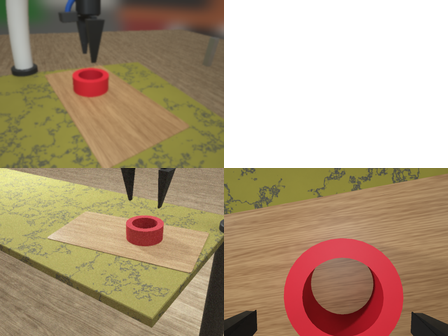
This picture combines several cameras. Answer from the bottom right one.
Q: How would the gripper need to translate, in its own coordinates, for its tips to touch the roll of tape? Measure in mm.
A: The fingertips need to go 19 millimeters right, 44 millimeters down and 77 millimeters forward.
